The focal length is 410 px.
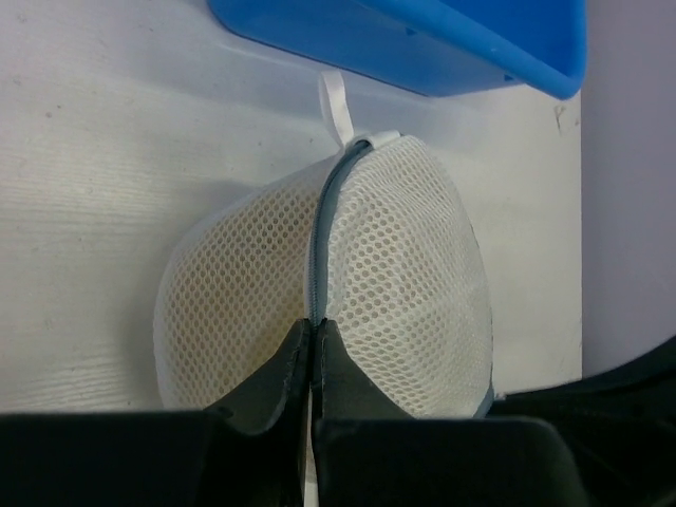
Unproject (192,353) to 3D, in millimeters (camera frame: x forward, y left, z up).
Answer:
(169, 63, -40)

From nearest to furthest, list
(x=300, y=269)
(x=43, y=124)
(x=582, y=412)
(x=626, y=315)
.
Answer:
(x=300, y=269), (x=43, y=124), (x=582, y=412), (x=626, y=315)

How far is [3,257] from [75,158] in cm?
5.8

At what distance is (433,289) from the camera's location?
0.617ft

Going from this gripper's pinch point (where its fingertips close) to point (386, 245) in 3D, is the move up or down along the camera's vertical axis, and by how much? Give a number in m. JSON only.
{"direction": "up", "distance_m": 0.029}

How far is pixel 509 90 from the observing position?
1.692 ft

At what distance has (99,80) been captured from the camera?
21.6cm

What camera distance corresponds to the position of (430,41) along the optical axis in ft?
0.79

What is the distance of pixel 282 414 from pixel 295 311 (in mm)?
85

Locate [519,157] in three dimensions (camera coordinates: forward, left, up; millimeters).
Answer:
(529, -225, 128)

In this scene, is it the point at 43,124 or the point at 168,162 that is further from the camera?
the point at 168,162

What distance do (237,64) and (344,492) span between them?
0.29 meters

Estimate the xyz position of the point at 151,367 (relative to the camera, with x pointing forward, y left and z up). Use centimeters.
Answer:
(23.2, 11.0, -6.3)

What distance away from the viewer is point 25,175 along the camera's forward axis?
0.20 metres

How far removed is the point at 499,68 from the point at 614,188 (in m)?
0.55

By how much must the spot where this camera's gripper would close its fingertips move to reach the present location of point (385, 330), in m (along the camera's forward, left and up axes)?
(0.017, -0.024, -0.005)

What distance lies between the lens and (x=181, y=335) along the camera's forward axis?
0.561 ft

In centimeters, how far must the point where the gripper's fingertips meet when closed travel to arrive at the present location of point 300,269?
2.2

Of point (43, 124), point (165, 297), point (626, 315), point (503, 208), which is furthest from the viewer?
point (626, 315)

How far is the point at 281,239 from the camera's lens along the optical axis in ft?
0.53

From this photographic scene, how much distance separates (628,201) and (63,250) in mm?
768

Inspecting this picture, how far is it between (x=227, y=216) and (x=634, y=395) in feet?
0.77

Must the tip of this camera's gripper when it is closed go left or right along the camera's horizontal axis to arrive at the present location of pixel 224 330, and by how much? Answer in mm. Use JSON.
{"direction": "left", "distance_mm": 40}

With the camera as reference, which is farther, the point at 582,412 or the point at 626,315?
the point at 626,315

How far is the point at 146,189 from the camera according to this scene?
0.760ft

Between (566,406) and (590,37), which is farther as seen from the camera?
(590,37)

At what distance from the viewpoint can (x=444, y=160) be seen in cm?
42.0
